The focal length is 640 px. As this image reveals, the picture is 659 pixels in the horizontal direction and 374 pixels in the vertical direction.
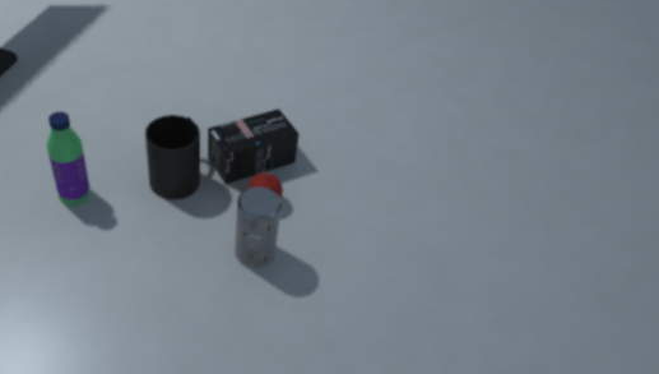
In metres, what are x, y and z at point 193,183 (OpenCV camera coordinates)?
(-0.235, -0.006, 1.086)

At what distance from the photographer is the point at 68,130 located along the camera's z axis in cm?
95.8

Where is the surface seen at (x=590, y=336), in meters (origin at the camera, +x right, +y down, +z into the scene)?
(0.398, 0.230, 1.017)

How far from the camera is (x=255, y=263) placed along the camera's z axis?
1001 mm

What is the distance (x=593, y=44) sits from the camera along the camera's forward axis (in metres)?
1.647

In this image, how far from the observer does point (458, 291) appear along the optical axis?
104.0 cm

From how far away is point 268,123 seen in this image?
1.154 metres

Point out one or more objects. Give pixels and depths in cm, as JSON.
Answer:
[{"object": "box", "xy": [251, 146], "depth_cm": 110.4}, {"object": "mug", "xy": [173, 165], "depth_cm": 103.1}, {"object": "bottle", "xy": [68, 161], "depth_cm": 97.7}]

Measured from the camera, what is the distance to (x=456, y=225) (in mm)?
1143

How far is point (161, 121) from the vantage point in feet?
3.496

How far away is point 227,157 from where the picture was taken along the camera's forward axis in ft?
3.565
